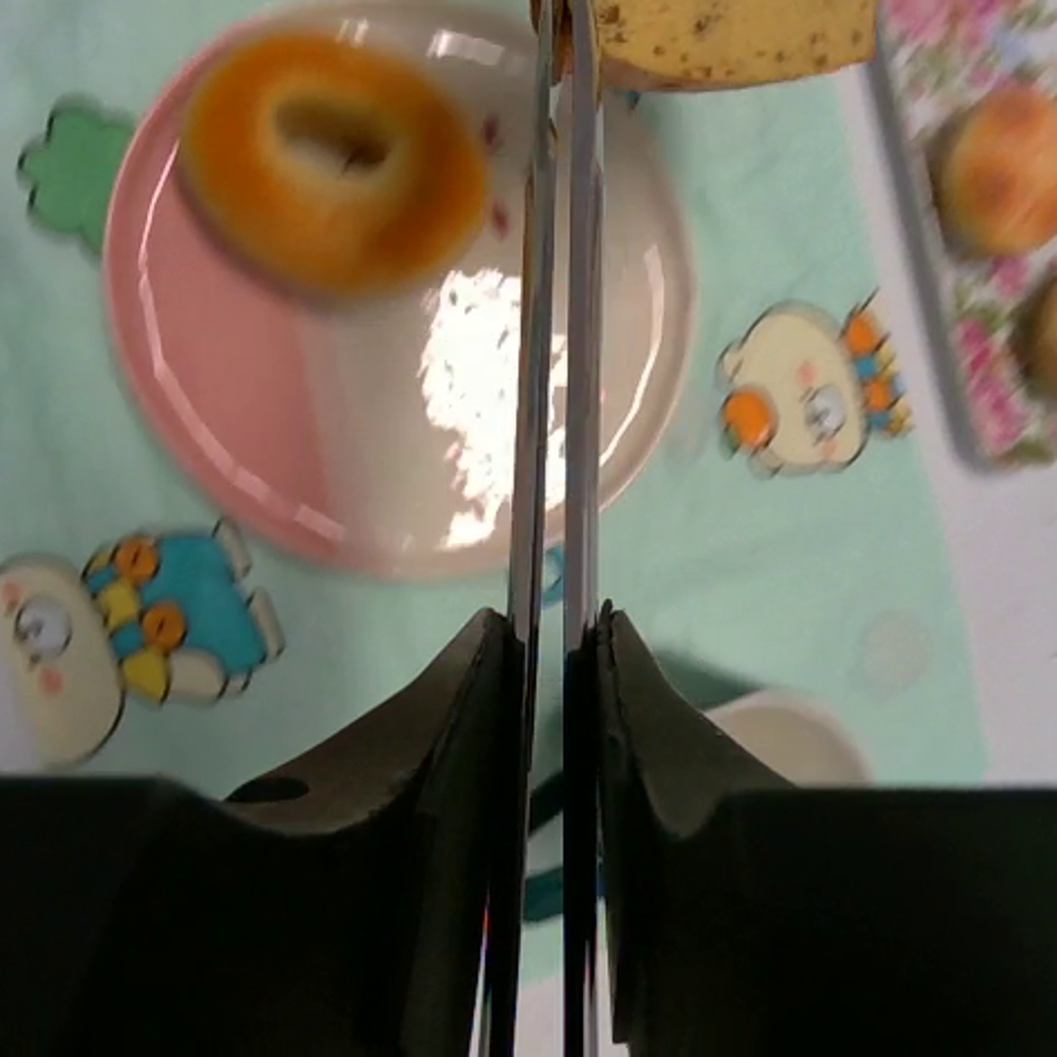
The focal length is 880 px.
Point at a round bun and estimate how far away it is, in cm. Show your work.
Position in the image: (329, 162)
Opposite edges: (184, 118), (480, 217)
Apparent span = √((480 - 184)² + (217 - 118)²) = 312 px
Real span ≈ 9.5 cm
Depth = focal length × real span / apparent span = 880 × 9.5 / 312 = 26.8 cm
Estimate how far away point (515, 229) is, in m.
0.328
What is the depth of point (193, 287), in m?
0.299
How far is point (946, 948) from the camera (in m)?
0.030
